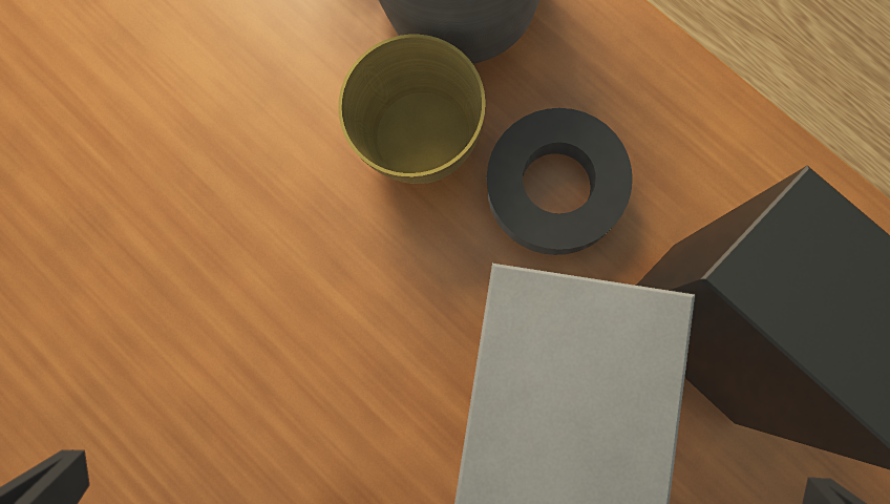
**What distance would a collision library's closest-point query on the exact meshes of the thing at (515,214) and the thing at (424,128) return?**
Approximately 0.3 inches

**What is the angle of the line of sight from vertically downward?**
Approximately 9°

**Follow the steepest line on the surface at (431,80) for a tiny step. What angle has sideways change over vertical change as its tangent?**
Approximately 14°

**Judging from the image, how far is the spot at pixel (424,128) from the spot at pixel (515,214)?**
Approximately 2.4 inches

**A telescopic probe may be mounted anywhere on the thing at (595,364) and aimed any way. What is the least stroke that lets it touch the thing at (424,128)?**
Approximately 2.1 inches

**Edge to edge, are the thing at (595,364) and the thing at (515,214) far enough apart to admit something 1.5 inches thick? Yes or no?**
No

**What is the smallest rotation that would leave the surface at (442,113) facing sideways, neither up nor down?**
Approximately 90°

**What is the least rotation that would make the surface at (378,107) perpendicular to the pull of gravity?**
Approximately 75°

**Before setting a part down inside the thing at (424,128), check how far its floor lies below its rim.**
Approximately 1.7 inches

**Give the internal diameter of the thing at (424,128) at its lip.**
Approximately 2.3 inches

